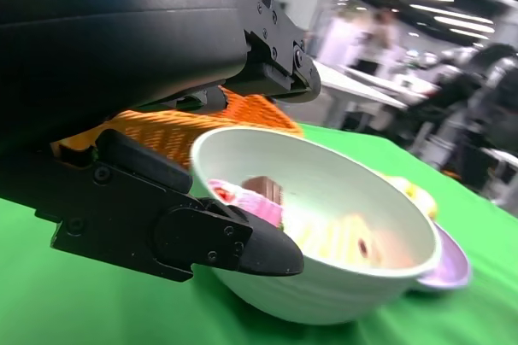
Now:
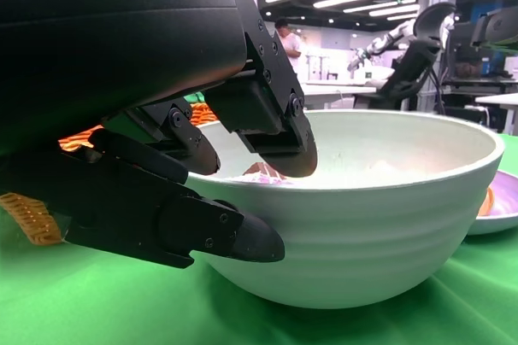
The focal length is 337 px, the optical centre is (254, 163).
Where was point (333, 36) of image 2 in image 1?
[391, 28]
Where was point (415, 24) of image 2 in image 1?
[470, 56]
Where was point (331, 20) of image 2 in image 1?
[394, 10]
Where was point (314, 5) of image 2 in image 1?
out of view
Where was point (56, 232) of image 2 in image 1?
hidden
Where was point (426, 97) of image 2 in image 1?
[450, 128]
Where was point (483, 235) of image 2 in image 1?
[416, 295]
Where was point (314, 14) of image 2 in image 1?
out of view
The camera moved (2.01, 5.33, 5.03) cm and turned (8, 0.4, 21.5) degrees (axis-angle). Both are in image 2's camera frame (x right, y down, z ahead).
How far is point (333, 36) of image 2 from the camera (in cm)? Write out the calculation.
Same point in image 1: (391, 28)
Lens distortion: small
Without the rotation = (391, 28) rotated by (-8, -0.4, -21.5) degrees = (334, 42)
Parallax in y = 42 - 36 = 6 px, too small to triangulate
Estimated depth ≈ 524.5 cm
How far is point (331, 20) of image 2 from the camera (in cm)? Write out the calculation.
Same point in image 1: (394, 10)
Lens distortion: small
Without the rotation = (394, 10) rotated by (-8, -0.4, -21.5) degrees = (330, 26)
Parallax in y = 26 - 20 = 6 px, too small to triangulate
Estimated depth ≈ 518.8 cm
